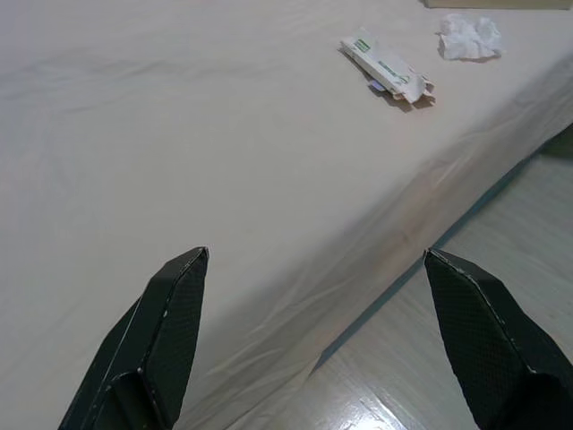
- measured depth of the spot at (286, 187) (centimeters): 31.5
- measured depth of the spot at (268, 229) (centimeters): 28.8
- measured depth of the spot at (62, 78) (centimeters): 39.9
